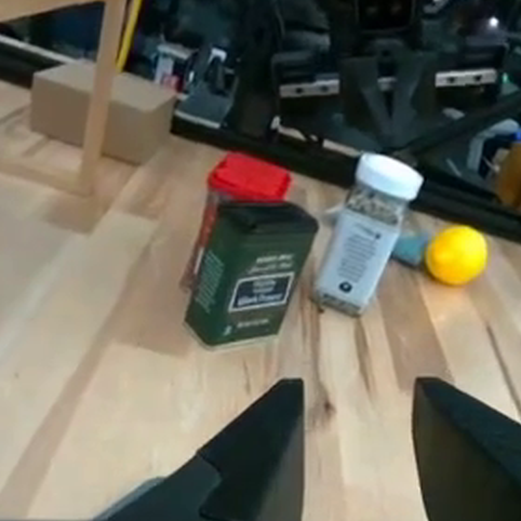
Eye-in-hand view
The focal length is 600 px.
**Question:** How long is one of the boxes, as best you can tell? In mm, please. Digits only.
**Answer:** 91

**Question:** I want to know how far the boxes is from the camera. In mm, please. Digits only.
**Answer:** 348

